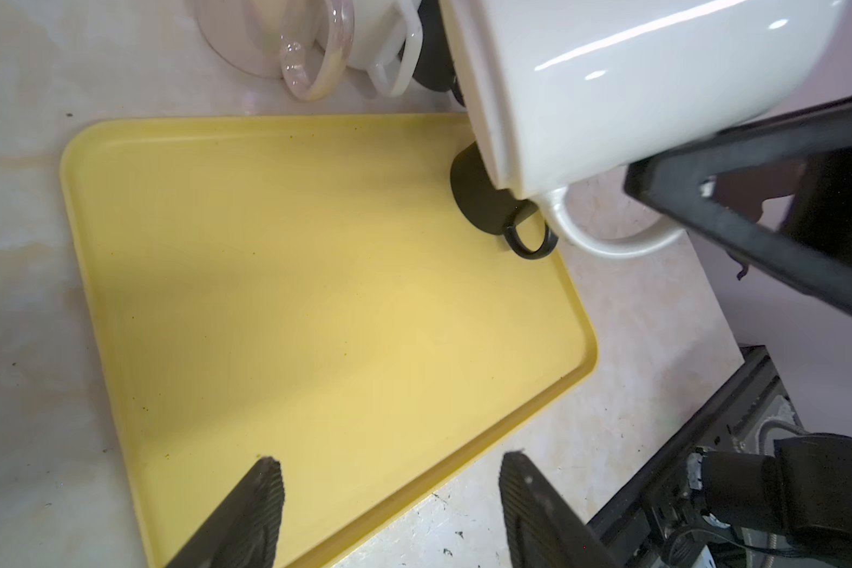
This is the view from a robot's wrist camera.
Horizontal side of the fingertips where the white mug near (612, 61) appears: right
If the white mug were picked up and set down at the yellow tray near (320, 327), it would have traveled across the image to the left.
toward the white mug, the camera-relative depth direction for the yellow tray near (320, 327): closer
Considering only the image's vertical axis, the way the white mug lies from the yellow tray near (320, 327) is up.
